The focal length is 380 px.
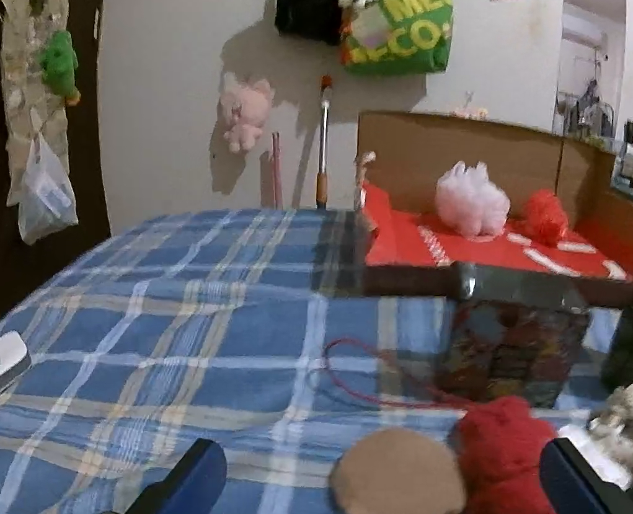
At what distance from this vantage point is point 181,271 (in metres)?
0.349

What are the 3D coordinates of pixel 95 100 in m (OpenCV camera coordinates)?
(-0.932, -0.687, 1.298)

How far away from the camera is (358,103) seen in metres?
1.250

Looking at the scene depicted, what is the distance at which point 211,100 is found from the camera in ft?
4.260

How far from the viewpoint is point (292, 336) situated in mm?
240

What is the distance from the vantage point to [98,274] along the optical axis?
35.5 cm

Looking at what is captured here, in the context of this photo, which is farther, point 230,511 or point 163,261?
point 163,261

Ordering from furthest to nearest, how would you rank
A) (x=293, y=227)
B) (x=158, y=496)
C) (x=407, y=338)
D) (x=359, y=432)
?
(x=293, y=227)
(x=407, y=338)
(x=359, y=432)
(x=158, y=496)

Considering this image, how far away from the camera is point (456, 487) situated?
122mm

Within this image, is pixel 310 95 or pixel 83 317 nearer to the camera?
pixel 83 317

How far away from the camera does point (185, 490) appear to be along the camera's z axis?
78 millimetres

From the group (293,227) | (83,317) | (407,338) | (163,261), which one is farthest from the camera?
(293,227)

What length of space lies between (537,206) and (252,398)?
41.4 centimetres

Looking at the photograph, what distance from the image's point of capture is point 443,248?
380mm

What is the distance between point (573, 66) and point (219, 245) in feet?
4.641

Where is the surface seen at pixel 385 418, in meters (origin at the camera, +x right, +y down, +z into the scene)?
(0.031, 0.074, 0.161)

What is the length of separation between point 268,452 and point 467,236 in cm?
34.7

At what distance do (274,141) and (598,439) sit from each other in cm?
128.7

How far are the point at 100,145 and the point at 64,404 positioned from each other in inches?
60.92

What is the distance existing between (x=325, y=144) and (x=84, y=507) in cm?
120.3

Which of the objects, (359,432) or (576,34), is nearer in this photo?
(359,432)

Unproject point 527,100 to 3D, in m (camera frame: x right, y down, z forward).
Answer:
(0.720, -0.609, 1.147)

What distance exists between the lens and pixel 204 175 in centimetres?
141.1
